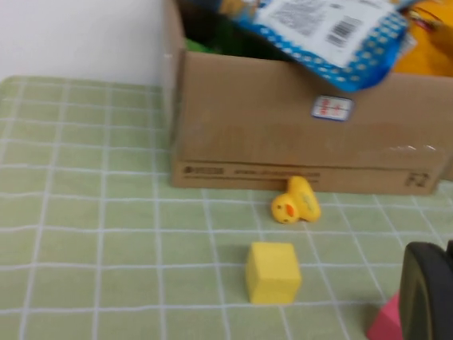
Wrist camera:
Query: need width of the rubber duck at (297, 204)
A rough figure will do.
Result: approx. 4 cm
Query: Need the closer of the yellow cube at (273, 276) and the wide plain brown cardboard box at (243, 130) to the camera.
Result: the yellow cube
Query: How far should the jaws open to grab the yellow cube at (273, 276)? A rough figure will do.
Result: approx. 5 cm
